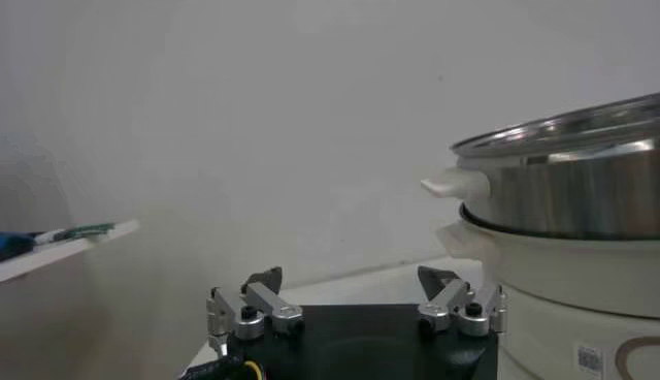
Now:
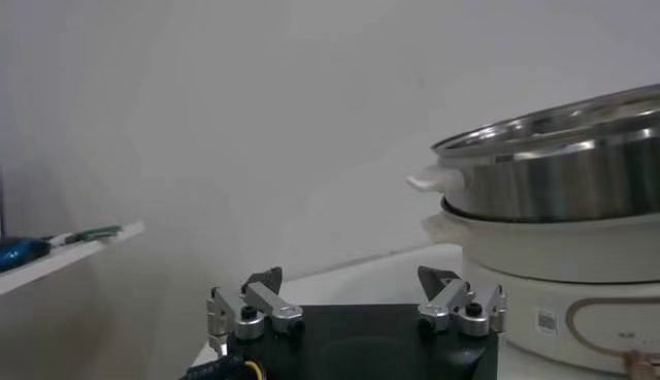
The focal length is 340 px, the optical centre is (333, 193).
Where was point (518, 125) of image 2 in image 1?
[551, 126]
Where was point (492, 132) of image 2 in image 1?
[520, 134]
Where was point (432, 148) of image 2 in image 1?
[451, 148]
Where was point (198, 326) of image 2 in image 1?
[195, 332]
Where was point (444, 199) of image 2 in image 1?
[464, 207]
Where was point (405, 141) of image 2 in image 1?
[421, 143]
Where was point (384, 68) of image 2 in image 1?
[399, 64]
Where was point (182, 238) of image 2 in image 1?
[181, 238]
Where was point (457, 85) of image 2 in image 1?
[479, 83]
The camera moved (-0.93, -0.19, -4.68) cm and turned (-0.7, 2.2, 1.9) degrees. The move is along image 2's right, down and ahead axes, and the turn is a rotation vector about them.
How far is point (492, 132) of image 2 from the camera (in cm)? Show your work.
In image 1: (520, 134)
Lens distortion: small
With the camera's turn undone = (520, 134) rotated by (0.7, -2.2, -1.9) degrees = (502, 125)
Shift in x = 502 - 492 = 10 px
Pixels from centre = 502 - 333 = 169 px
Depth = (focal length * move right - pixels from centre * move ahead) / shift = (340 * (-0.93) - 169 * (-4.68)) / 10 = (-316.2 - (-790.92)) / 10 = 474.72 / 10 = 47.5 cm
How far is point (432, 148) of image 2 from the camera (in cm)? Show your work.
In image 1: (451, 148)
Lens distortion: small
With the camera's turn undone = (451, 148) rotated by (0.7, -2.2, -1.9) degrees = (435, 141)
Shift in y = 141 - 148 = -7 px, too small to triangulate
Depth ≈ 40.9 cm
